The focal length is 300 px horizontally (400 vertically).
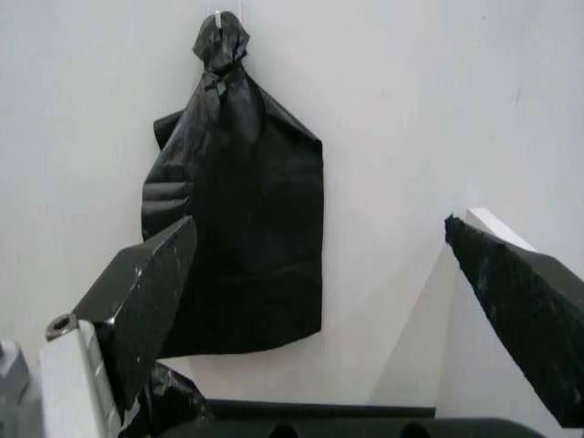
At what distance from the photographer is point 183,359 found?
51.0 centimetres

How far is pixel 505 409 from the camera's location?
33.7cm

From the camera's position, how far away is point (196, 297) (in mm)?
464

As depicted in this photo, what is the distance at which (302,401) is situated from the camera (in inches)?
19.75

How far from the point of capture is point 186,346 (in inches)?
18.97

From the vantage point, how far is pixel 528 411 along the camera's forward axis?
0.996 feet

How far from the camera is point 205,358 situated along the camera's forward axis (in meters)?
0.508

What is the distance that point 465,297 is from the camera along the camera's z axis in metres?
0.427

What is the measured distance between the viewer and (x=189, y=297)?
471mm
